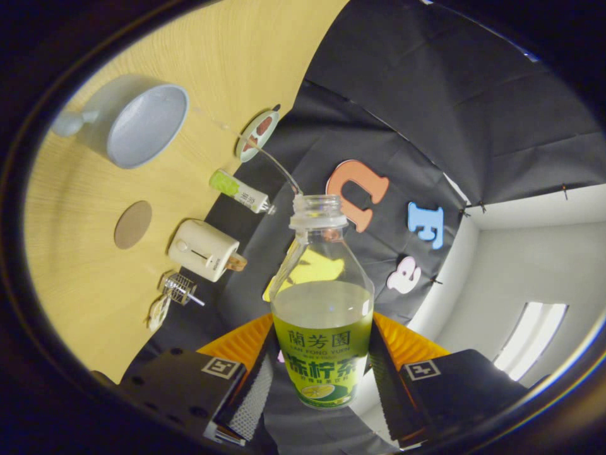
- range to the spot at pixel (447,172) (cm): 93.3
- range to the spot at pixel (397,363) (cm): 6.6
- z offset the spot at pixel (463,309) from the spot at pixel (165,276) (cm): 79.8
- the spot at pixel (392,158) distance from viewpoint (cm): 88.9
